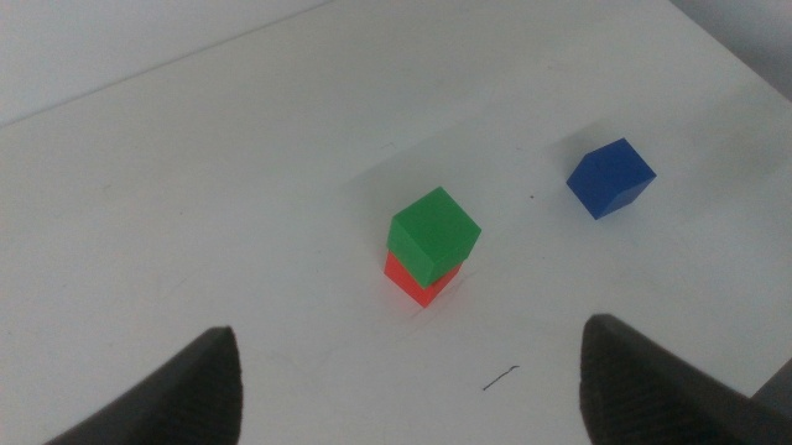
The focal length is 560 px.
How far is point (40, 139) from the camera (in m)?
0.560
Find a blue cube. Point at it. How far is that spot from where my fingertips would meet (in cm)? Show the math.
Where the fingertips would meet: pixel (414, 368), depth ~ 11.9 cm
Blue cube: pixel (609, 177), depth ~ 52.7 cm
Forward = object depth - fingertip depth = 52.7 - 11.9 = 40.8 cm
Right of the fingertips ~ 19.6 cm
Down from the fingertips ~ -7.4 cm
Straight-line distance = sqrt(forward**2 + right**2 + down**2) = sqrt(40.8**2 + 19.6**2 + (-7.4)**2) = 45.9 cm
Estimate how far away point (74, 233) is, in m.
0.509
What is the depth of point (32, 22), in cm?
48.2
